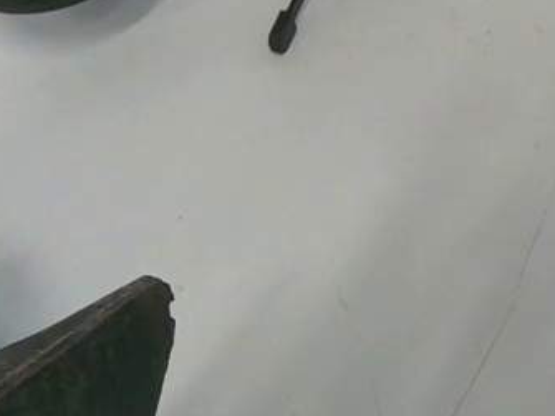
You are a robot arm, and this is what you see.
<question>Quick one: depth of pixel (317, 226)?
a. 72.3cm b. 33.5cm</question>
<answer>b</answer>
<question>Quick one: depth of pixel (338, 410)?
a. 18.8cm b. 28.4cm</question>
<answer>b</answer>
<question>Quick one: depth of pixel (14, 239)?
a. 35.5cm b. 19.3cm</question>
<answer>a</answer>
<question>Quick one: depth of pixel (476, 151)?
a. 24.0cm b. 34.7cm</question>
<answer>b</answer>
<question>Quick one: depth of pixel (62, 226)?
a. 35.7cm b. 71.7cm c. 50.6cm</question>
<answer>a</answer>
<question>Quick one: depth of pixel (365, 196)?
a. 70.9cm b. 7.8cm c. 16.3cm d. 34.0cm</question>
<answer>d</answer>
